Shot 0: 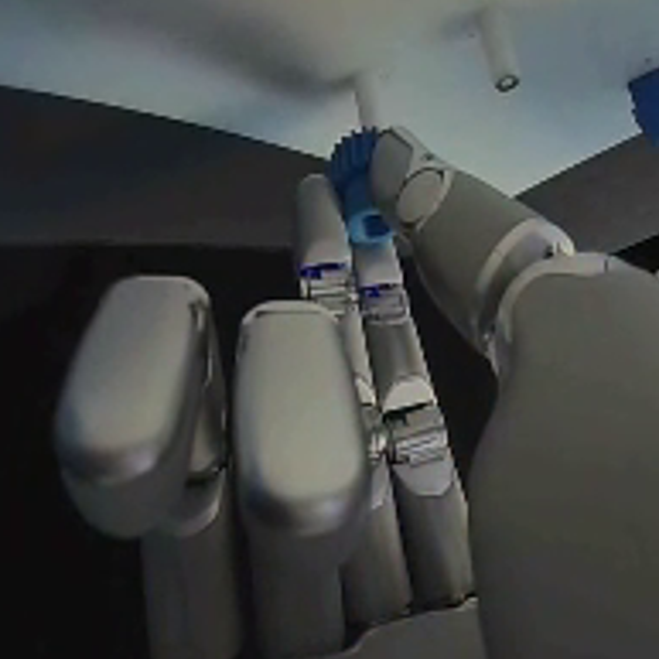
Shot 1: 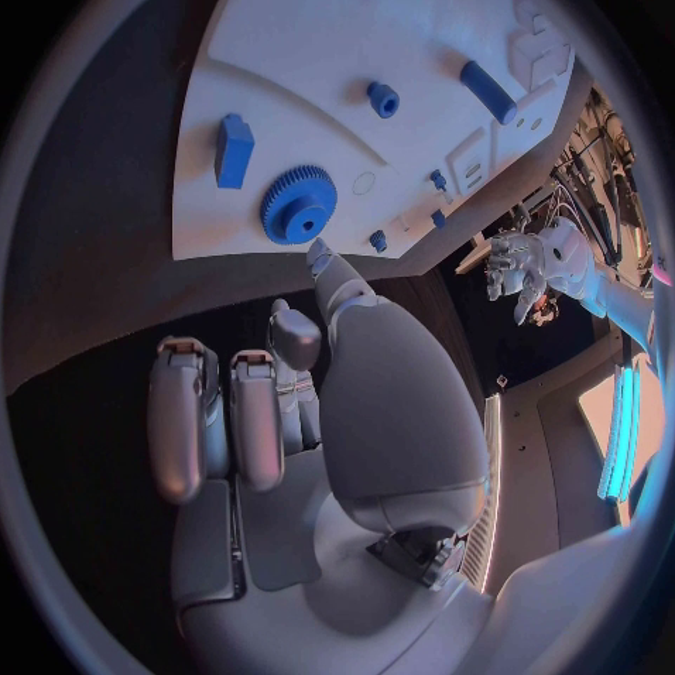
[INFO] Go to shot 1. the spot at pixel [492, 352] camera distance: 90.7 inches
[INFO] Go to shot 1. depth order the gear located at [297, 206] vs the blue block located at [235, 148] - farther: the gear
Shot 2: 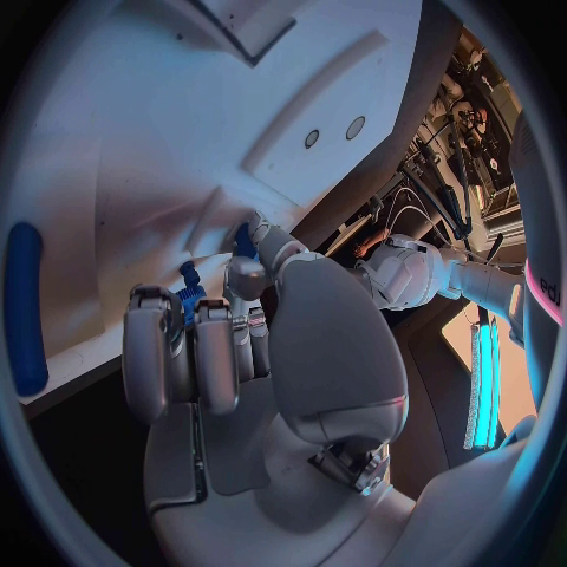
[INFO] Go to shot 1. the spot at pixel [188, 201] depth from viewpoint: 3.2 inches
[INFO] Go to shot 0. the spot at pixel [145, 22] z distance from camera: 3.8 inches
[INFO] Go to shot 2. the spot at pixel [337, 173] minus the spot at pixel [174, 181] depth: 4.0 inches
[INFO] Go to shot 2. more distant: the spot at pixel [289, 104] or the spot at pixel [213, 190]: the spot at pixel [213, 190]
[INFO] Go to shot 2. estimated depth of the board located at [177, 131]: 1.7 inches
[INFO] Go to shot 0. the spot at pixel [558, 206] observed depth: 12.0 inches
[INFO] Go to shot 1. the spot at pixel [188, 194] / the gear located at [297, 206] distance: 2.8 inches
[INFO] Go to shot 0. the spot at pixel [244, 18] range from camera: 4.1 inches
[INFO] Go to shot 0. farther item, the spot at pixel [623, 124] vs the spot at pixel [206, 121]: the spot at pixel [623, 124]
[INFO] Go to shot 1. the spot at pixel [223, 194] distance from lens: 3.7 inches
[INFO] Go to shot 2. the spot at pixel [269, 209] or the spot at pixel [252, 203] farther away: the spot at pixel [269, 209]
